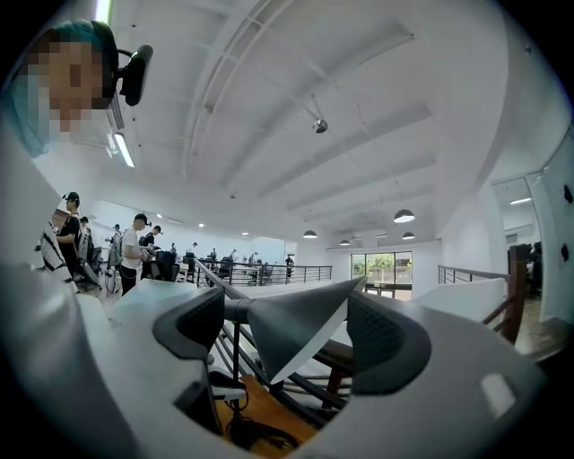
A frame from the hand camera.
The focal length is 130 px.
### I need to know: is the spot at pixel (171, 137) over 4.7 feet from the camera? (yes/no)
Yes

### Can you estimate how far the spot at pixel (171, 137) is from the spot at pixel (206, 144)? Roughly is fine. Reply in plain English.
Best guess: 3 feet.

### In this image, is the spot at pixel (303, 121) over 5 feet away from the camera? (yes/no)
Yes

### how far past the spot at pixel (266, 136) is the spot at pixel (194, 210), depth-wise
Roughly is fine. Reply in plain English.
Roughly 6 feet farther from the camera.

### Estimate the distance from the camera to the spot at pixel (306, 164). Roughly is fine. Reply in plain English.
Estimated at 13 feet.

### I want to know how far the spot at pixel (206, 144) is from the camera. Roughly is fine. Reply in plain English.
Estimated at 10 feet.

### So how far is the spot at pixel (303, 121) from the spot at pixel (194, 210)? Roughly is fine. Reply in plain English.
Around 16 feet.

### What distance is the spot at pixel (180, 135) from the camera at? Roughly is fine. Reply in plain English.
Close to 9 feet.

